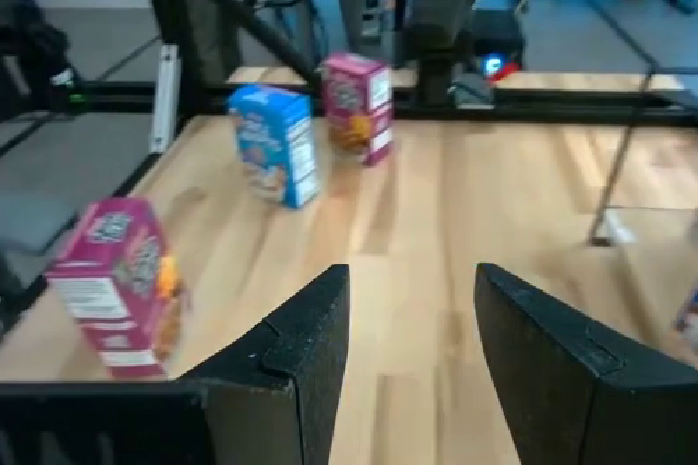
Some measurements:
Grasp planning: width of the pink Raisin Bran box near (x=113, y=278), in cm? 7.7
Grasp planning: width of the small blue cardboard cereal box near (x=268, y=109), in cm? 8.3
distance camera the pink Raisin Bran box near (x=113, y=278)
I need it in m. 0.280
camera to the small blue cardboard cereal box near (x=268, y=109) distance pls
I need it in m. 0.438
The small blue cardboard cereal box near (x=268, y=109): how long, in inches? 4.8
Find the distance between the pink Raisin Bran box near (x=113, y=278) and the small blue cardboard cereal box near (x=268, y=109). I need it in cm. 21.9
